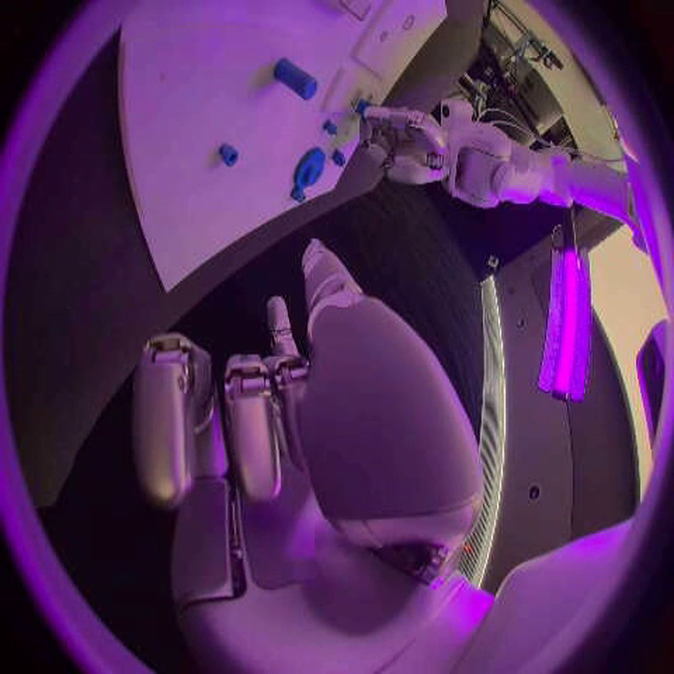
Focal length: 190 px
Seen from the camera, pixel <176, 325> lies at a depth of 10 inches.
The 3D distance between pixel <176, 325> and pixel <232, 139> comes to 10 inches.
The distance between the lens and pixel <195, 184> is 5 inches.
The distance from the camera to pixel <250, 177> is 7 inches.
The actual distance between pixel <250, 177> and pixel <214, 267> is close to 6 inches.
Weighing pixel <288, 153> against pixel <235, 246> for camera distance, the nearer is pixel <288, 153>.
